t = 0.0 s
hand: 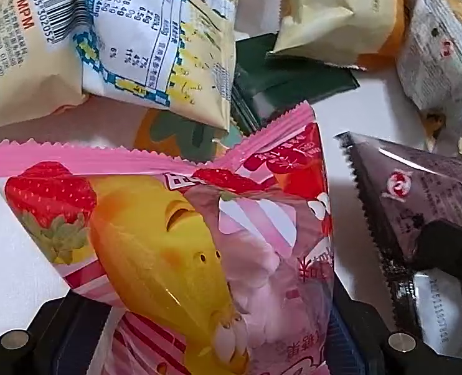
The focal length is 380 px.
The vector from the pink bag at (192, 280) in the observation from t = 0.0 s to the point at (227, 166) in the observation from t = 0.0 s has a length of 4 cm.
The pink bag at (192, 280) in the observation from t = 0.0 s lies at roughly 8 cm from the camera.
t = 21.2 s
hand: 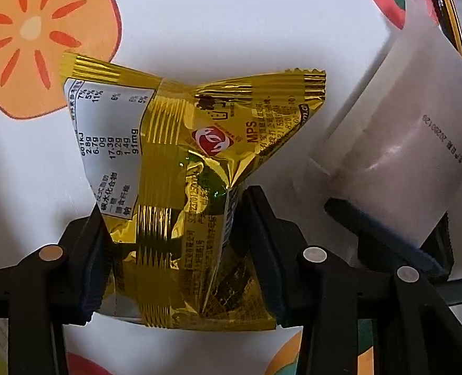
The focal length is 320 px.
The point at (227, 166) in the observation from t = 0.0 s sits 11 cm from the camera.
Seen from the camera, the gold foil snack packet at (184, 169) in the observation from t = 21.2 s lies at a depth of 8 cm.
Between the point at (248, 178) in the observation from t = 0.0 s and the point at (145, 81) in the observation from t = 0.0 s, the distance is 5 cm.
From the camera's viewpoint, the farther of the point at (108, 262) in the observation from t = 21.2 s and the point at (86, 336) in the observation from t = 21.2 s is the point at (86, 336) in the observation from t = 21.2 s.
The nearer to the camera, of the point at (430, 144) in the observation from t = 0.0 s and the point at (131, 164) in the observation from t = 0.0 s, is the point at (131, 164) in the observation from t = 0.0 s.
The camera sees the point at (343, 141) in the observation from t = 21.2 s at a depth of 13 cm.
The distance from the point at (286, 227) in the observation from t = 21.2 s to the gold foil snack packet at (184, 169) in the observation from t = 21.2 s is 3 cm.
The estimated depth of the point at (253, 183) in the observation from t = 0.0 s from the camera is 11 cm.
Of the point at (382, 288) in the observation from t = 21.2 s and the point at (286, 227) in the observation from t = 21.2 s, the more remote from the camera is the point at (286, 227) in the observation from t = 21.2 s.
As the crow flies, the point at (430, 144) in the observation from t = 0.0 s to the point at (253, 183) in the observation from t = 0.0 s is 17 cm.
